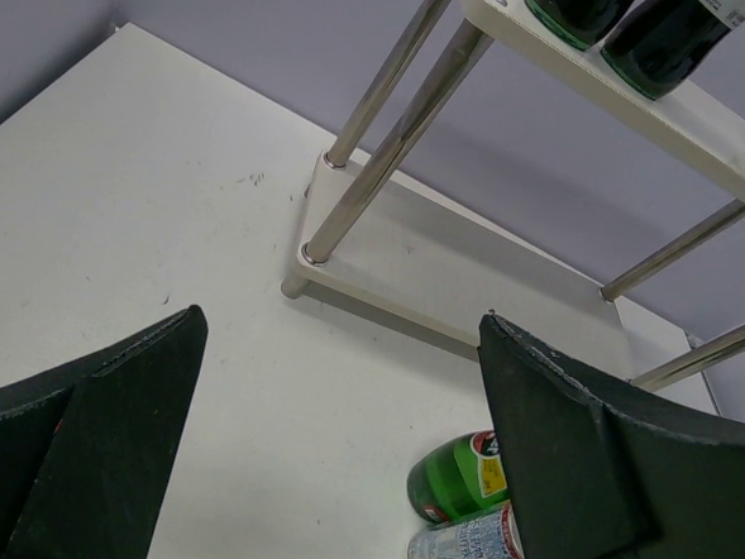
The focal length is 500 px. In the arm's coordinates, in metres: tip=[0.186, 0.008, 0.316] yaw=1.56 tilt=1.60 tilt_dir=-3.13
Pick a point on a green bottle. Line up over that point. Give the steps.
Green bottle: pixel (458, 481)
Going straight down, the gripper lands at: (143, 537)
Offset right in the image ≈ 0.231 m
Offset up in the image ≈ 0.058 m
Image right, in the arm's axes = (cos(yaw), sin(yaw)) = (cos(1.56), sin(1.56)) = (0.011, 1.000)
Image up, in the arm's axes = (-sin(yaw), cos(yaw)) = (-1.000, 0.011)
Move = offset right × image right + offset up × image up = 0.231 × (0.011, 1.000) + 0.058 × (-1.000, 0.011) = (-0.055, 0.232) m
Target = tip + move = (0.186, 0.008) + (-0.055, 0.232) = (0.131, 0.240) m
Length of the move = √((-0.055)² + 0.232²) = 0.238 m
Lined up before moving (within 0.02 m)? 0.238 ≥ 0.02, so no
